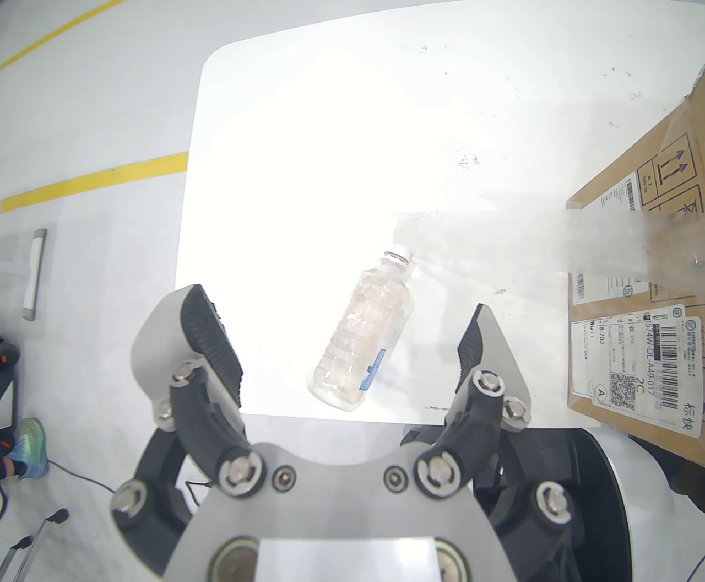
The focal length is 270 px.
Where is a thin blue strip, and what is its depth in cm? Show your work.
Pixel: (372, 371)
Opposite edges: (362, 391), (382, 349)
Apparent size = √((382 - 362)² + (391 - 349)²) = 47 px
Physical size ≈ 4.6 cm
Depth = focal length × physical size / apparent size = 270 × 4.6 / 47 = 26.4 cm
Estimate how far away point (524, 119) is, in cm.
31.8
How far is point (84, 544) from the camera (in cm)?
98.8
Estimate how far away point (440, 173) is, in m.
0.33
